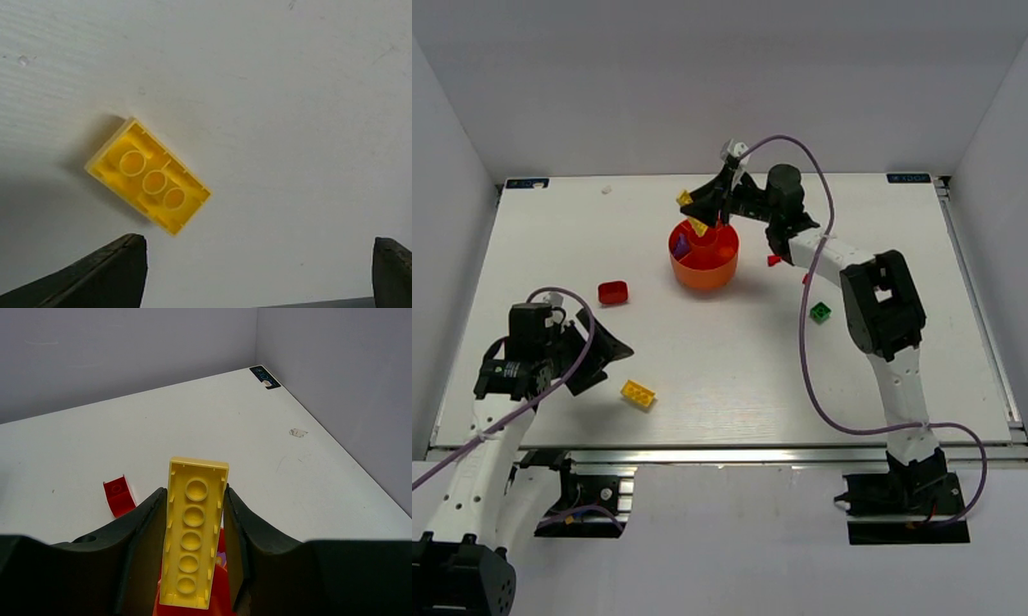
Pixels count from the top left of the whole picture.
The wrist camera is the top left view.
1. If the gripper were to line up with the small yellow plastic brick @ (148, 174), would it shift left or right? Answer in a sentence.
To grasp the small yellow plastic brick @ (148, 174), the jaws have to slide left.
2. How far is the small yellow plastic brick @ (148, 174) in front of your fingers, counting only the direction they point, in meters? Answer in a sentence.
The approach depth from the fingertips to the small yellow plastic brick @ (148, 174) is about 0.070 meters.
